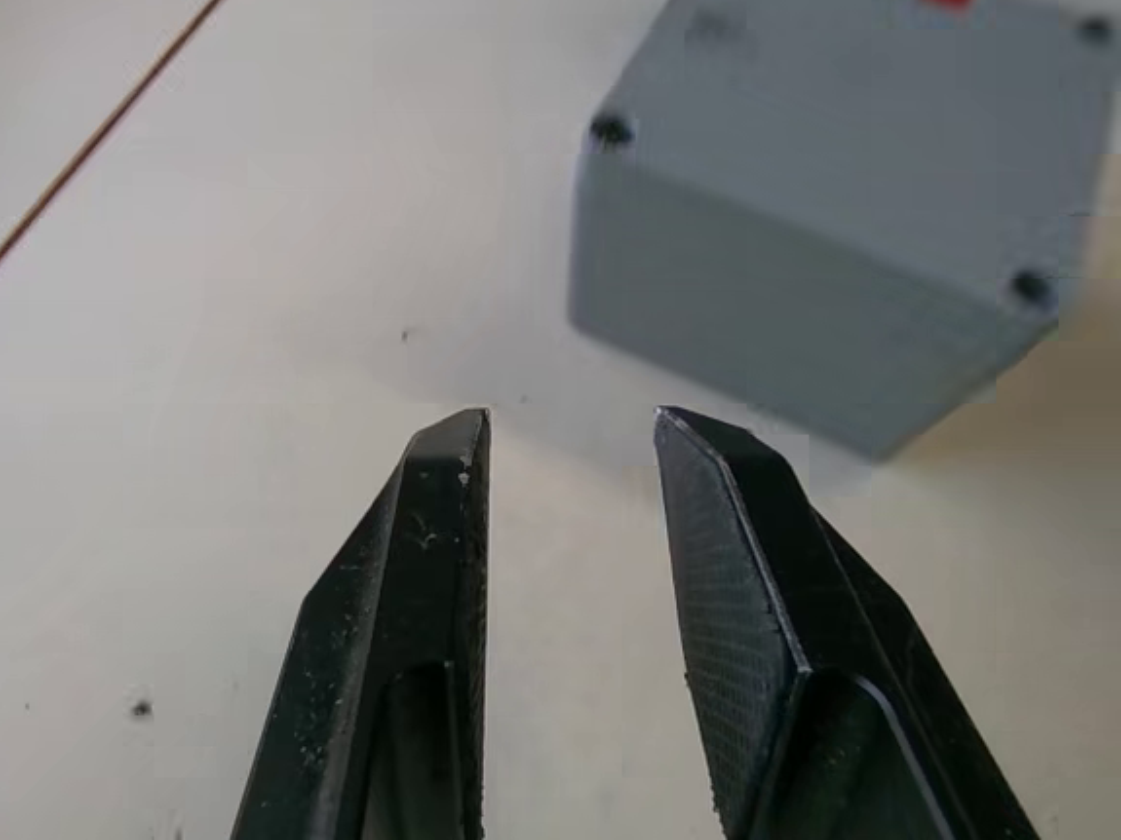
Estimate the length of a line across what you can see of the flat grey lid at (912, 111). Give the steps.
True size ≈ 7.7 cm
Opposite edges: (662, 16), (1097, 182)
Apparent size = sqrt((1097 - 662)^2 + (182 - 16)^2) = 466 px
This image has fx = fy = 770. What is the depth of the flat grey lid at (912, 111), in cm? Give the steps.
Depth = focal length * true size / apparent size = 770 * 7.7 / 466 = 12.7 cm
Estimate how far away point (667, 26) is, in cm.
13.8
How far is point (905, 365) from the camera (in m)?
0.128
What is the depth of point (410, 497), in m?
0.072
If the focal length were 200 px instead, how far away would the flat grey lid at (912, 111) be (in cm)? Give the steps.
Depth = focal length * true size / apparent size = 200 * 7.7 / 466 = 3.3 cm
